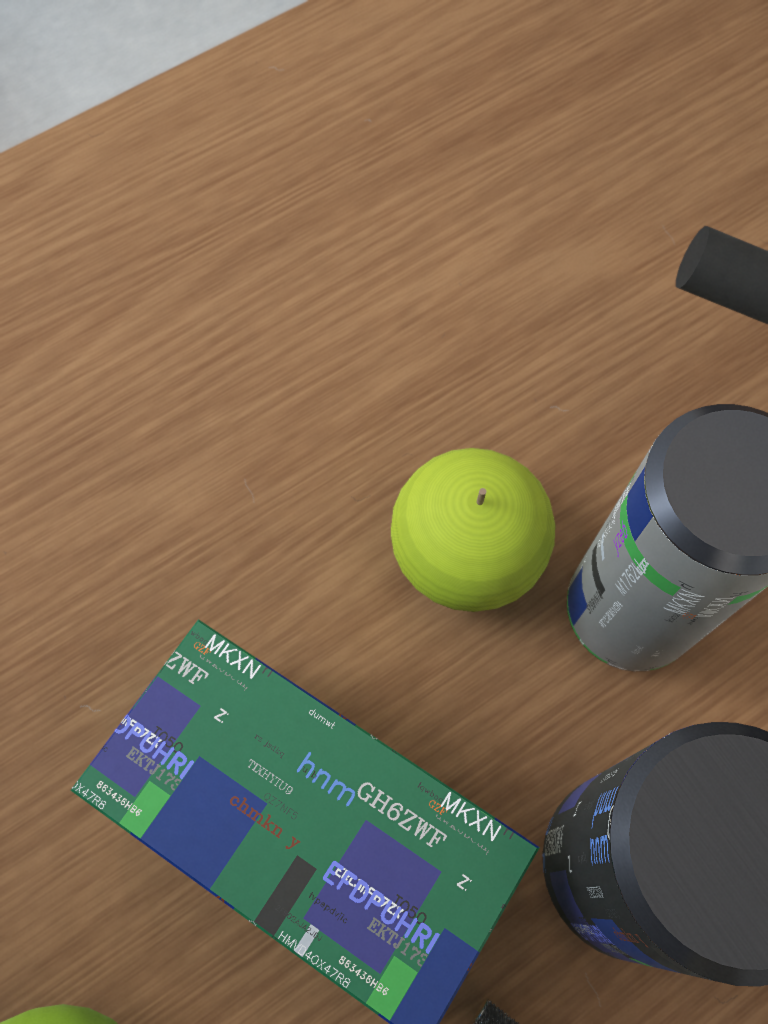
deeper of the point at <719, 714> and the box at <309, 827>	the point at <719, 714>
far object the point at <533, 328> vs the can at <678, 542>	the point at <533, 328>
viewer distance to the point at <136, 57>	146.8 cm
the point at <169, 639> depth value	40.4 cm
